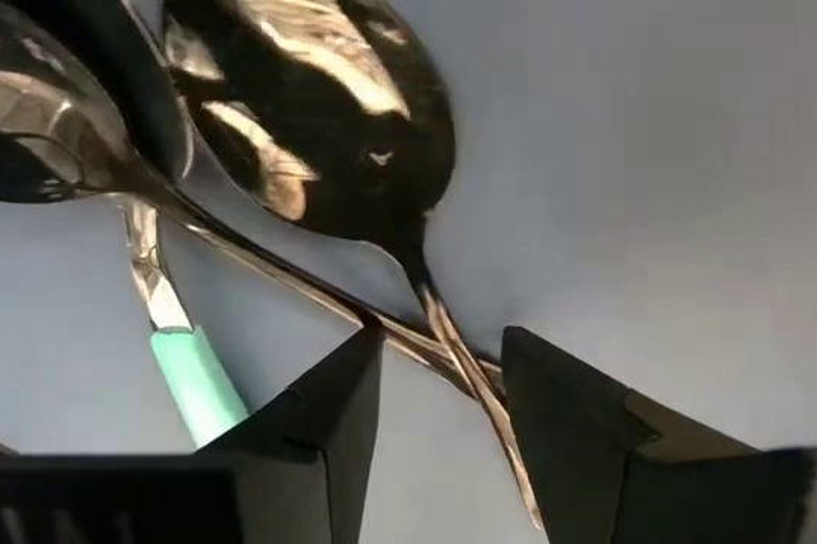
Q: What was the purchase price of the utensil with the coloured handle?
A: The purchase price cannot be determined from the photo.
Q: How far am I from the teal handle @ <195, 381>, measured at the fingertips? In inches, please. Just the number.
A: 2.4
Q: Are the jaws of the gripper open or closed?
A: The jaws of the gripper are open.
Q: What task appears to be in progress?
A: The gripper appears to be positioned to pick up a metal utensil from the surface.
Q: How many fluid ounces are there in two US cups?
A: 16 US fluid ounces
